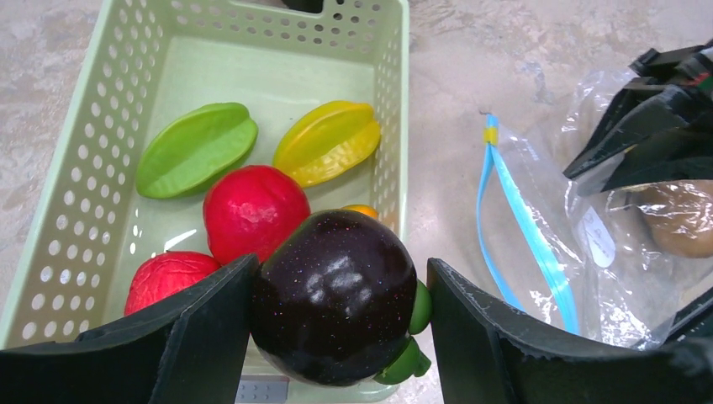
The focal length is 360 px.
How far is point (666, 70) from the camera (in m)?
0.23
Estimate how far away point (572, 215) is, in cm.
33.4
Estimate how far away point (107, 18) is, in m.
0.23
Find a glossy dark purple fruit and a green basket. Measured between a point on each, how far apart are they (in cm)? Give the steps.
Glossy dark purple fruit: at (335, 282), depth ≈ 11.5 cm
Green basket: at (184, 54), depth ≈ 32.5 cm
Offset in the image plane ≈ 22.0 cm
Depth offset = 32.5 − 11.5 = 21.0 cm
Total distance = √(offset in the image plane² + depth offset²) = √(22.0² + 21.0²) = 30.4 cm
